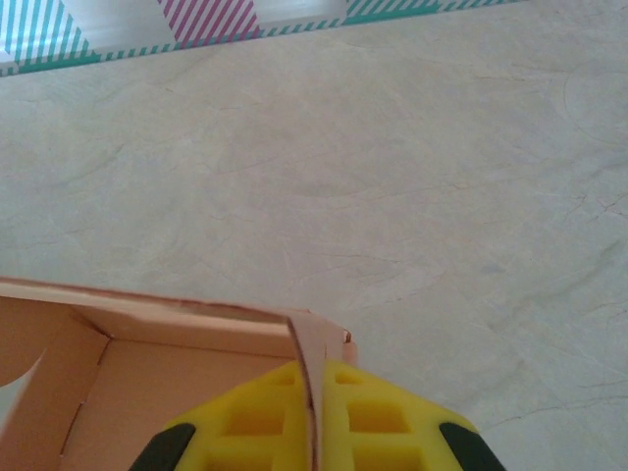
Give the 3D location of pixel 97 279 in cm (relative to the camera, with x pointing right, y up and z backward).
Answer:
(-13.9, -2.8, -25.1)

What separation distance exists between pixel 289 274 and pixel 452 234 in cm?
10.3

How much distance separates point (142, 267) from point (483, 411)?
0.705 feet

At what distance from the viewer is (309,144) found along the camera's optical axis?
0.287m

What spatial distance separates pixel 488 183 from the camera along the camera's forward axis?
0.822 ft

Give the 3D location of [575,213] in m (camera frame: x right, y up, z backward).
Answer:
(0.162, 0.014, -0.232)

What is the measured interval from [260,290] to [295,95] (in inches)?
6.73

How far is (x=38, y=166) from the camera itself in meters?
0.313

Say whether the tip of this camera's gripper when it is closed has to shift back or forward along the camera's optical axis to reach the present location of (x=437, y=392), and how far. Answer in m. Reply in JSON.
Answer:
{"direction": "forward", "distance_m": 0.101}

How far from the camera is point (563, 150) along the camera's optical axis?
25.6 cm

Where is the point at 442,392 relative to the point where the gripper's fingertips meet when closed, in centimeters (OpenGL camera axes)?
(6.5, -4.4, -10.0)

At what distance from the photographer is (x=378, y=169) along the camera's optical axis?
0.878ft

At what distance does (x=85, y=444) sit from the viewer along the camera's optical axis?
0.204 metres

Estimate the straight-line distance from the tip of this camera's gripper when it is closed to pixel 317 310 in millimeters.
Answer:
130

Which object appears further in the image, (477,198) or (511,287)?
(477,198)

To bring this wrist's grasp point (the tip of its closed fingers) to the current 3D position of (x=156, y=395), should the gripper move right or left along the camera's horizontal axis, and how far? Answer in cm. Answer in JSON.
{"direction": "left", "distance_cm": 8.7}

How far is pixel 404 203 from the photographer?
0.251 meters

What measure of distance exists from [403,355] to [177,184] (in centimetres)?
19.6

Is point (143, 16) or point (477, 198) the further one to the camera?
point (143, 16)

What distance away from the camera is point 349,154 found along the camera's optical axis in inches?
10.92

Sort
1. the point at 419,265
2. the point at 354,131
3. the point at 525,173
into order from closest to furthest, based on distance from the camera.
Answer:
the point at 419,265 → the point at 525,173 → the point at 354,131

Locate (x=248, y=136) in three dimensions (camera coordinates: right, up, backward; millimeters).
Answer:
(-47, 78, -299)

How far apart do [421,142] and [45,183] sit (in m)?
0.291

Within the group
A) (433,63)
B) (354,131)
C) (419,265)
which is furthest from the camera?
(433,63)

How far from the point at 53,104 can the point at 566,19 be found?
45.7cm

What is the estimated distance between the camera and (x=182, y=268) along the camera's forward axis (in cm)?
24.8

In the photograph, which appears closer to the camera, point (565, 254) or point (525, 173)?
point (565, 254)
